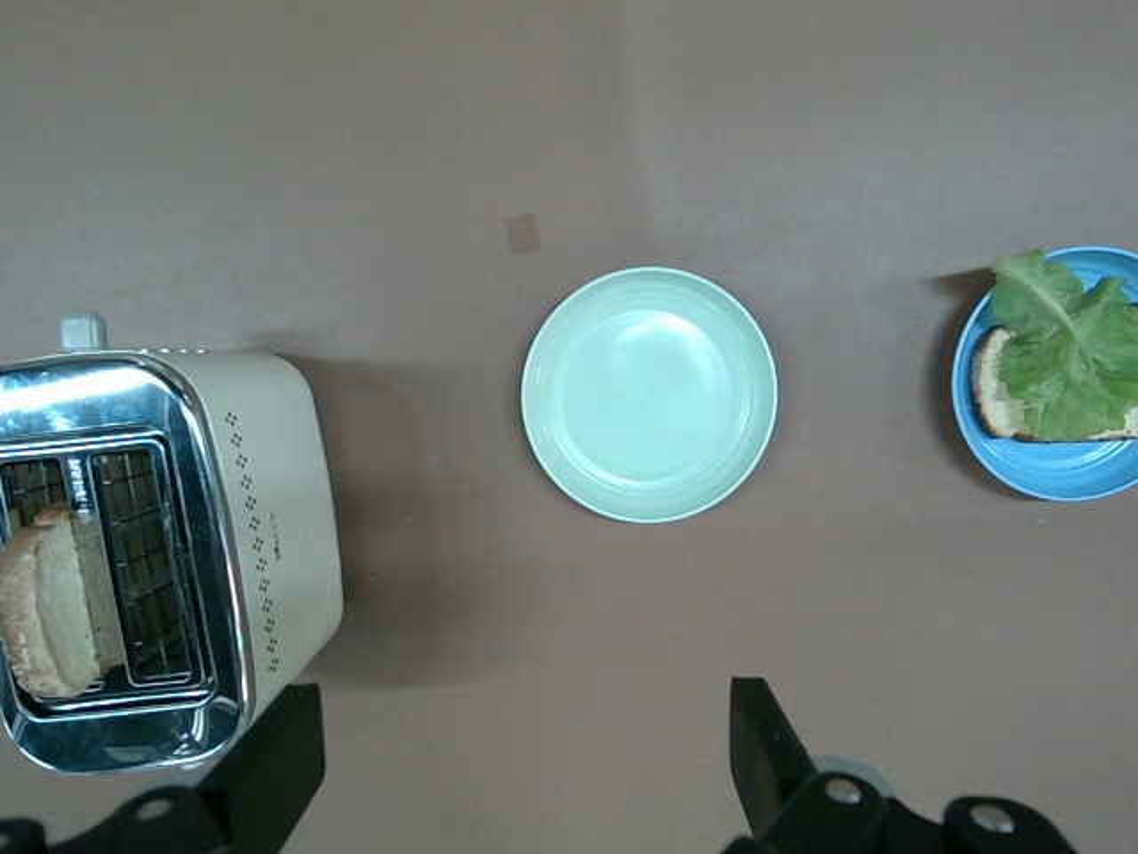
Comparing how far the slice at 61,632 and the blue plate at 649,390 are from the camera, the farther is the blue plate.
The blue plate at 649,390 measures 7.9 inches across.
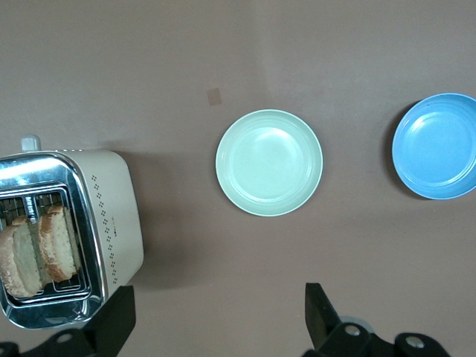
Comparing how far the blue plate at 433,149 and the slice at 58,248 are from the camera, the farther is the blue plate.
